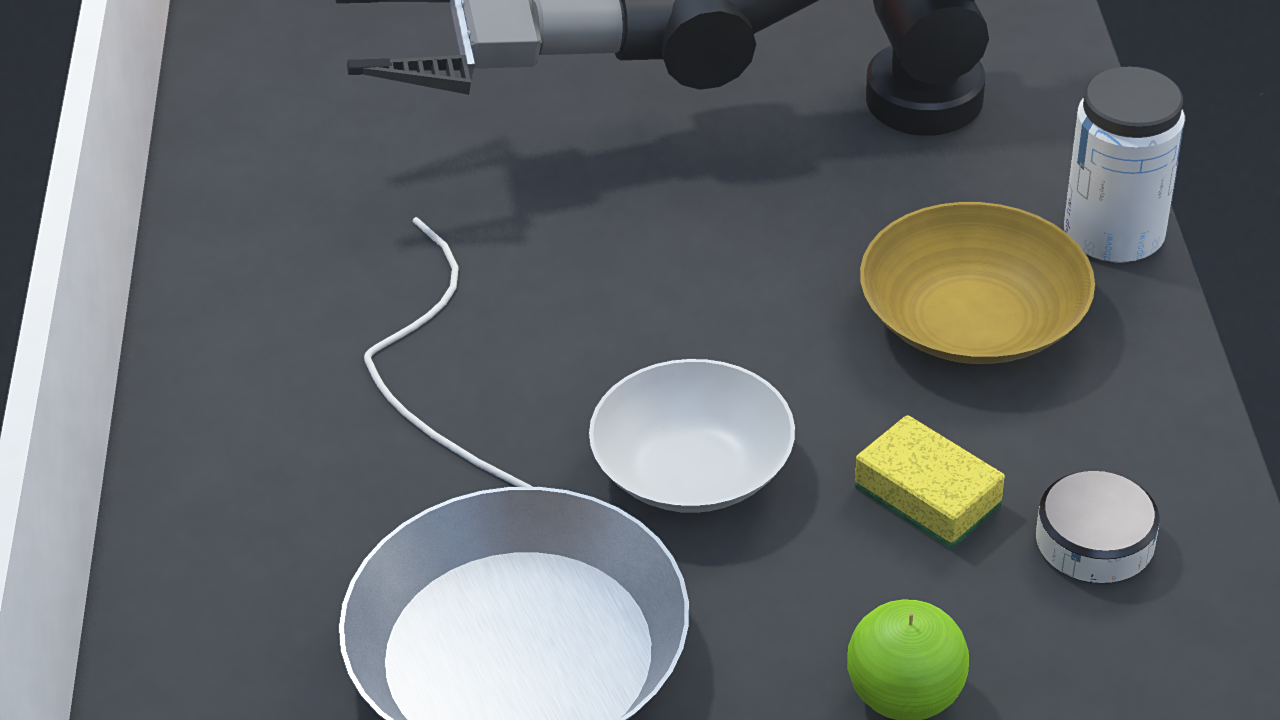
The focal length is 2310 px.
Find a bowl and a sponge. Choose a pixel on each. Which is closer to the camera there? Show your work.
Bowl: at (977, 281), depth ~ 187.7 cm
Sponge: at (929, 481), depth ~ 167.7 cm
Comparison: 167.7 < 187.7
Closer to the camera: sponge
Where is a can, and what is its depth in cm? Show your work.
Position in the image: (1097, 527)
Edge pixels: (1038, 516), (1156, 538)
Size in pixels = sqrt((1156 - 1038)**2 + (538 - 516)**2) = 120 px
True size ~ 8.3 cm
Distance from the camera = focal length * true size / size in pixels = 2310 * 8.3 / 120 = 159.8 cm
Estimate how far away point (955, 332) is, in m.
1.834
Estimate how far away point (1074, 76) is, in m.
2.078
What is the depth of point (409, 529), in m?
1.650
